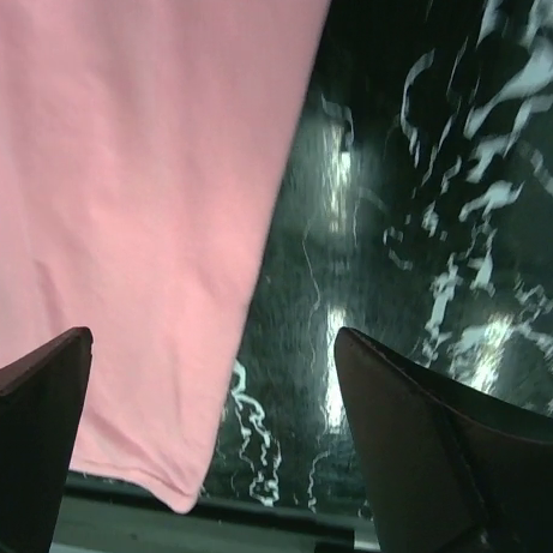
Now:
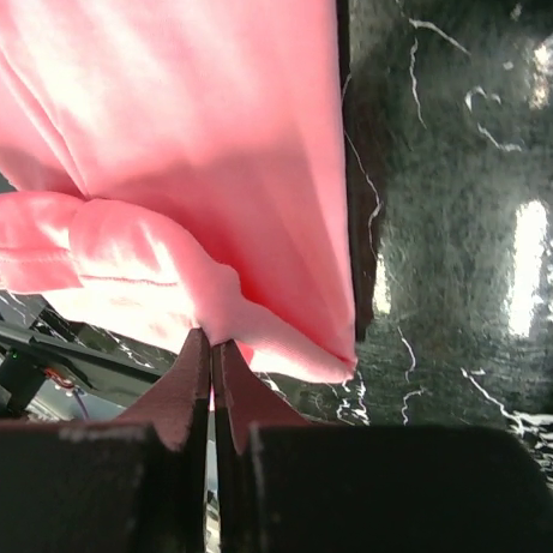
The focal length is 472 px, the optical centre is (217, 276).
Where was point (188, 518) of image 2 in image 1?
on the gripper
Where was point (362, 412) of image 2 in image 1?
[274, 483]
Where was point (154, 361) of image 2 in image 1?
hidden
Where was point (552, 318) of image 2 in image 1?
hidden
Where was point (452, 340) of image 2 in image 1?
hidden
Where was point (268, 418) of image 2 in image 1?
on the gripper
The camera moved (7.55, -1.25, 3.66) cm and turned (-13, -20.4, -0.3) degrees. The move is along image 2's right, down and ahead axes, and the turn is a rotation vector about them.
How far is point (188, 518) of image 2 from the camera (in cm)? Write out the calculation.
In image 1: it moves with the camera, so can't triangulate
Estimated depth ≈ 6.0 cm
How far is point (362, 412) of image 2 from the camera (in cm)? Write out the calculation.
In image 1: (274, 483)
Lens distortion: small
Corrected for the turn = (274, 483) rotated by (13, 20.4, 0.3) degrees = (449, 380)
Shift in x = 449 − 362 = 87 px
Pixels from centre = 449 − 217 = 232 px
Depth = (focal length × move right − pixels from centre × move ahead) ÷ shift = (472 × 7.55 − 232 × 3.66) ÷ 87 = (3563.6 − 849.12) ÷ 87 = 2714.48 ÷ 87 = 31.2 cm
